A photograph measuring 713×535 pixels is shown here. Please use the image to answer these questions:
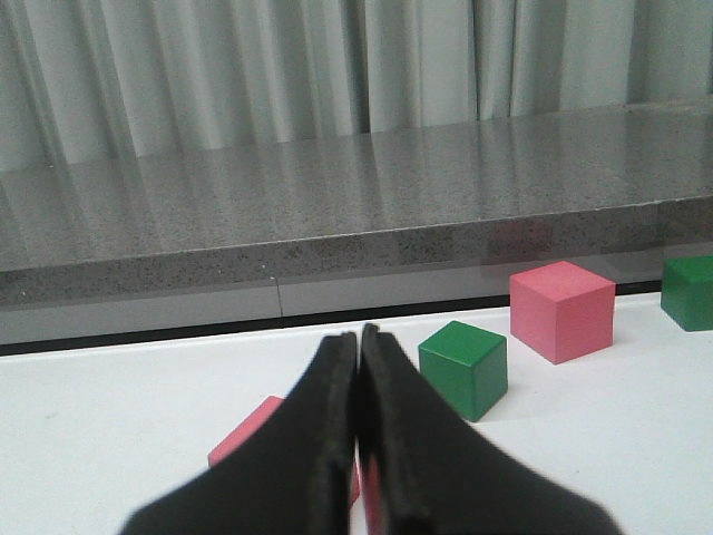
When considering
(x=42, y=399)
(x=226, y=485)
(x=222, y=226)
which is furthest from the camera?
(x=222, y=226)

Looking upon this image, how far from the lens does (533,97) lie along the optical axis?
43.98 inches

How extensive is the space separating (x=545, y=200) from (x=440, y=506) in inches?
21.18

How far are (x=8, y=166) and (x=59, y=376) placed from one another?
79.4cm

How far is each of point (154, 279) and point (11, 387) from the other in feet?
0.535

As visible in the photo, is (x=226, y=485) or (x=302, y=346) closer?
(x=226, y=485)

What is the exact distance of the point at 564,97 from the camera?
1.149m

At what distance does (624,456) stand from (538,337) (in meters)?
0.129

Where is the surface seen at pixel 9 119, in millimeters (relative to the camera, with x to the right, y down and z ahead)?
(-705, -249, 1116)

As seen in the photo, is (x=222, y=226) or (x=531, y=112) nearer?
(x=222, y=226)

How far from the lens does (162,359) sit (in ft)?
1.786

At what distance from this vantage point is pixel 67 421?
1.520ft

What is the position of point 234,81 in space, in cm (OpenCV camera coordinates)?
(-25.3, -33.1, 112.8)

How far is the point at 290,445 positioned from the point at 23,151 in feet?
4.243

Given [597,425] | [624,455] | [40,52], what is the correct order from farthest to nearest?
1. [40,52]
2. [597,425]
3. [624,455]

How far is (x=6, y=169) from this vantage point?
113.6cm

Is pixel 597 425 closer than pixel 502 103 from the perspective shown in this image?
Yes

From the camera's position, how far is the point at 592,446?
0.374 metres

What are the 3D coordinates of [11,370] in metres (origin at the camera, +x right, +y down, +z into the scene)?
(-0.348, 0.129, 0.555)

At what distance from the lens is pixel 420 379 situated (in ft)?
0.318

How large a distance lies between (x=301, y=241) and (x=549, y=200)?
25.6 centimetres

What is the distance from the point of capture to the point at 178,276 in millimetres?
550

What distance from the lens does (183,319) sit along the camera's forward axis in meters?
0.576
